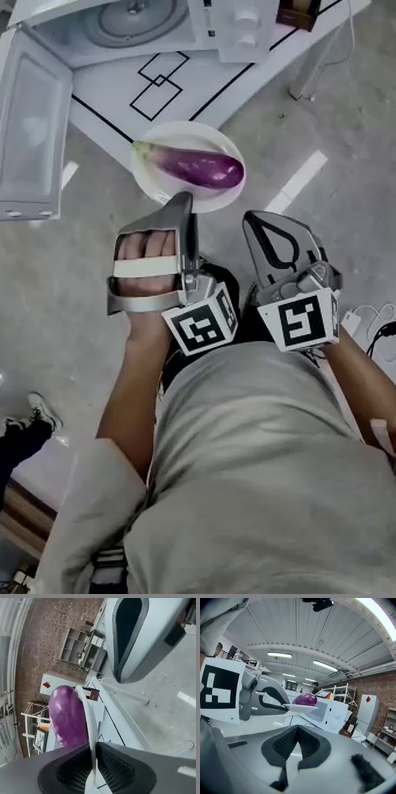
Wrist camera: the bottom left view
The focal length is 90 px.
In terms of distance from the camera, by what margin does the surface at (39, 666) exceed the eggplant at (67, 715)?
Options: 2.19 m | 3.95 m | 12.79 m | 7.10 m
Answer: 2.19 m
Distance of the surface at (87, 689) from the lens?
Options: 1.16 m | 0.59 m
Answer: 0.59 m
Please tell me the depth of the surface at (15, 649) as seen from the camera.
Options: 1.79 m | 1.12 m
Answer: 1.79 m
